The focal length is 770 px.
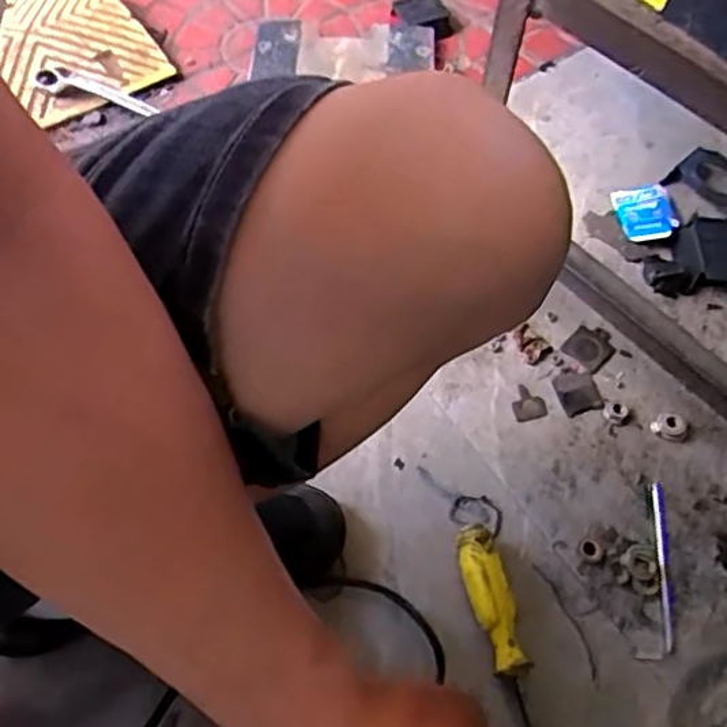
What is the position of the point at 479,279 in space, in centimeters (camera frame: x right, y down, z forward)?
(4.4, -3.2, 29.1)

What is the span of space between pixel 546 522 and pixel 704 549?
140 mm

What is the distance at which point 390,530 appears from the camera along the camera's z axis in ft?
2.164

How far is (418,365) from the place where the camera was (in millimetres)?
332

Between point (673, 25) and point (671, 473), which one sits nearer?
point (673, 25)

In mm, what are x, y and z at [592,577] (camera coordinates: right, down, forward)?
(193, 181, 646)

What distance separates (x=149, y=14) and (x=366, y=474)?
0.702m

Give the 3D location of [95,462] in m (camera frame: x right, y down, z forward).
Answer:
(-0.088, 0.033, 0.253)

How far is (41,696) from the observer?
1.899 feet

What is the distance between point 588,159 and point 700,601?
517 millimetres

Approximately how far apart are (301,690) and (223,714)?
0.116 ft

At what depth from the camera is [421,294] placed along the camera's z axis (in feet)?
0.935

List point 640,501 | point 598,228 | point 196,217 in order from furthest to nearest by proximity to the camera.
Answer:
point 598,228 > point 640,501 > point 196,217

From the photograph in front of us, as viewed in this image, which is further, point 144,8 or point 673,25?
point 144,8

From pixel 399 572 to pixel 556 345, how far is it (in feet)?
0.897

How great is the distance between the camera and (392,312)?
11.22 inches

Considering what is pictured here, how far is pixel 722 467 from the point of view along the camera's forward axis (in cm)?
70.5

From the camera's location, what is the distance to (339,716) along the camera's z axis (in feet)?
1.058

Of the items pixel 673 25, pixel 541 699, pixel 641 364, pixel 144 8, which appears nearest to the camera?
pixel 673 25

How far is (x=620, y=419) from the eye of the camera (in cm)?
71.9

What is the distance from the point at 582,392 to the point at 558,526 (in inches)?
5.37

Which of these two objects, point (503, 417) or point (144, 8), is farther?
point (144, 8)

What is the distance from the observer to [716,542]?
0.668 metres
